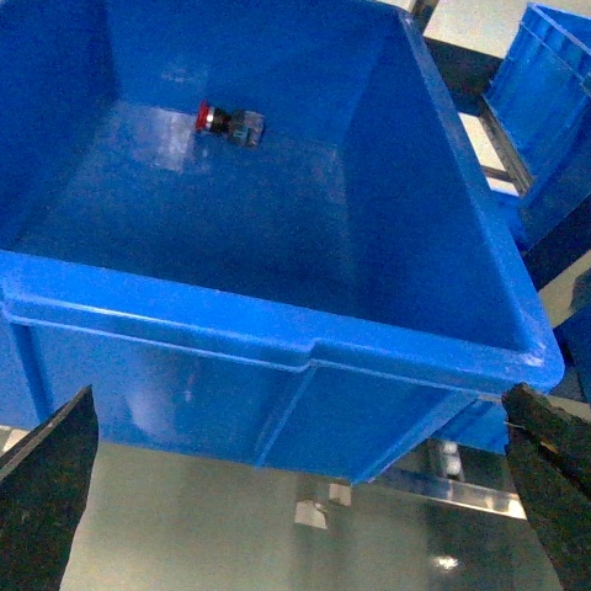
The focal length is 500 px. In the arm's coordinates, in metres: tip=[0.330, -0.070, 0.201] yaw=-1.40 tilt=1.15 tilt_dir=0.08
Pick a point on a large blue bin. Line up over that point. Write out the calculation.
Large blue bin: at (255, 346)
Where the gripper would land: (202, 578)
Error right in the picture ≈ 0.005 m
Error up in the picture ≈ 0.062 m
Picture right, in the arm's axes = (cos(yaw), sin(yaw)) = (cos(-1.40), sin(-1.40)) = (0.170, -0.985)
Picture up, in the arm's axes = (-sin(yaw), cos(yaw)) = (0.985, 0.170)
Move = error right × picture right + error up × picture up = 0.005 × (0.170, -0.985) + 0.062 × (0.985, 0.170) = (0.062, 0.006) m
Goal = tip + move = (0.330, -0.070) + (0.062, 0.006) = (0.392, -0.064) m
Length of the move = √(0.062² + 0.006²) = 0.062 m
Lined up already (within 0.02 m)? 0.062 ≥ 0.02, so no
